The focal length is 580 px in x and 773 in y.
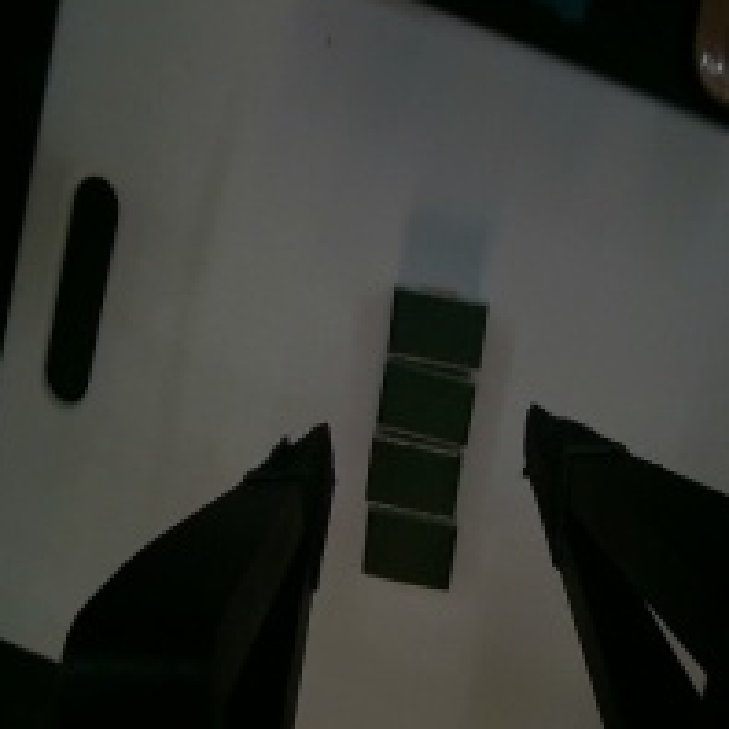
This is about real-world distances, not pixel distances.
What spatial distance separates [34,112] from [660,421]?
30.1cm

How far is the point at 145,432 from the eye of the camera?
10.75 inches

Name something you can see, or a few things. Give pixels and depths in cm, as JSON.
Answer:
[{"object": "roll", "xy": [425, 443], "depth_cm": 25.8}]

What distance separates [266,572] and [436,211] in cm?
18.3

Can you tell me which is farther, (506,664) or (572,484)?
(506,664)

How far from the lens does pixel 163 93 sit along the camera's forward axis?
0.263 metres

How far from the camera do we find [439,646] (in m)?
0.265

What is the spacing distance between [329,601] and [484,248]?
14.1 cm

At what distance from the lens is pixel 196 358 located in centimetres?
26.9

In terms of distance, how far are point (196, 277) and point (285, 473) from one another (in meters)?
0.168

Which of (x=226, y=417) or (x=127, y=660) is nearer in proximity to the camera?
(x=127, y=660)

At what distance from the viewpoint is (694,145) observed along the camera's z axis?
0.793 ft

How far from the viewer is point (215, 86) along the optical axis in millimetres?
261

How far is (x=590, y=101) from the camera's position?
245 millimetres

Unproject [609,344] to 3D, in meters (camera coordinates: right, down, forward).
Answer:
(0.109, -0.007, 0.251)

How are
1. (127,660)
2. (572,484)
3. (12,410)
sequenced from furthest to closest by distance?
(12,410) > (572,484) > (127,660)

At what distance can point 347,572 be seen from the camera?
26.8cm

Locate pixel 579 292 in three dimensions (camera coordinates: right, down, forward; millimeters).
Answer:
(96, -24, 250)
